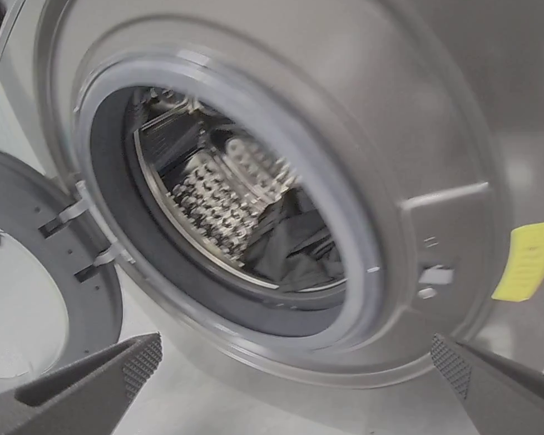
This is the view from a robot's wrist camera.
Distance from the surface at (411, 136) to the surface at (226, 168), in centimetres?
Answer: roughly 52.8cm
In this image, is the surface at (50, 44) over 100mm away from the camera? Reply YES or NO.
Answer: YES
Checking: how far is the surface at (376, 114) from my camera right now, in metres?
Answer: I'd estimate 0.115m.
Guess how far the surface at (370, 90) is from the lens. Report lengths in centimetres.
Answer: It's 10.9cm away.
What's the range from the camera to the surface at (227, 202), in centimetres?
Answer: Depth: 60.1cm.
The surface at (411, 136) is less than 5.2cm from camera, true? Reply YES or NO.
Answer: NO
